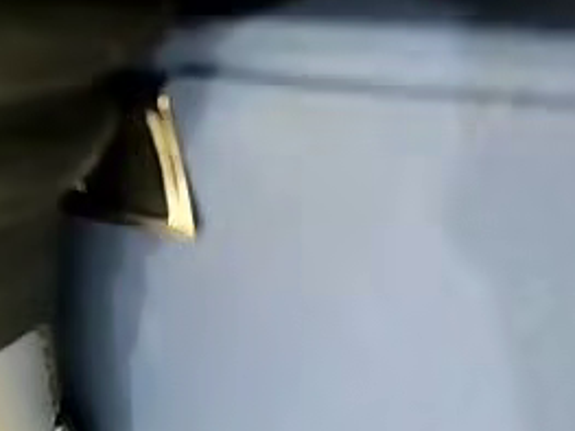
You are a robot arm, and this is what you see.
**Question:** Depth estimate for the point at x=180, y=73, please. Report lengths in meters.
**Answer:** 0.084

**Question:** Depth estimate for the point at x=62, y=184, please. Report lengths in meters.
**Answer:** 0.088

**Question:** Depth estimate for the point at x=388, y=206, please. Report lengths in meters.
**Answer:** 0.080

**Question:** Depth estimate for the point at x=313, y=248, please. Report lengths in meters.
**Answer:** 0.085

